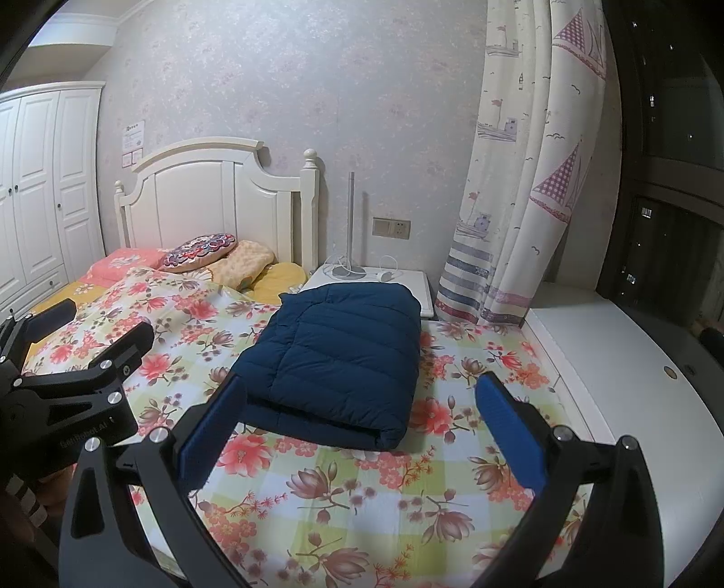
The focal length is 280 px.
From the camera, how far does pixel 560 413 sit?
38.1 centimetres

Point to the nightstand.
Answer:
(409,282)

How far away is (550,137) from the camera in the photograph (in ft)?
1.326

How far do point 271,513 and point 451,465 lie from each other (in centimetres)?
24.4

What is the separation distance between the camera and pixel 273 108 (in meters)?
1.090

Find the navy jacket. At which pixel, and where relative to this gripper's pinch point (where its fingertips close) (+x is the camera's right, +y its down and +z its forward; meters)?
[337, 362], offset (-0.033, 0.051, 0.237)

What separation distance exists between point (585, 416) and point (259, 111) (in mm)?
1631

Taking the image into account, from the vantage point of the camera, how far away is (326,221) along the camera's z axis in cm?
132.3

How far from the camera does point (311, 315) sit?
17.60 inches

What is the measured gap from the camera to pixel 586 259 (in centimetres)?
71.2

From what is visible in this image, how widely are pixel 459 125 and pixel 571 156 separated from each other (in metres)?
0.791

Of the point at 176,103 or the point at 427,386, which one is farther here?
the point at 176,103

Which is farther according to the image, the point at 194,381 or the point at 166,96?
the point at 166,96

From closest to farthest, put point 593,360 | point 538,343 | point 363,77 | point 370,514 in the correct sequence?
point 370,514 < point 593,360 < point 538,343 < point 363,77

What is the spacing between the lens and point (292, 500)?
26.4cm

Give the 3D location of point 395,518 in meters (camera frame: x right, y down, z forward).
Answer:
(0.040, 0.260, 0.250)

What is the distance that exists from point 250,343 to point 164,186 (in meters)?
1.428

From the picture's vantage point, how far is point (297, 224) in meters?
1.322

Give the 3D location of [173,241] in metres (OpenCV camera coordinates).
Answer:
(-1.180, -0.349, 1.434)
